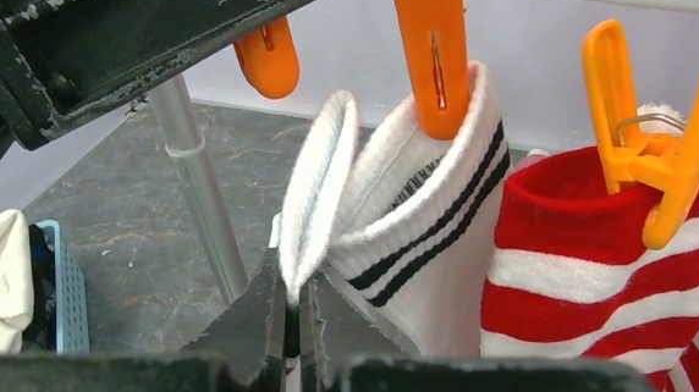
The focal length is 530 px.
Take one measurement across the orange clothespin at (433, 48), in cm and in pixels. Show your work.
True size ≈ 1.5 cm
Edge pixels: (405, 51), (465, 45)
Size in the image = √((465 − 405)² + (51 − 45)²) = 60 px
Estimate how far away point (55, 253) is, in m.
0.541
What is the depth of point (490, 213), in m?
0.162
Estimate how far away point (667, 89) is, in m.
0.557
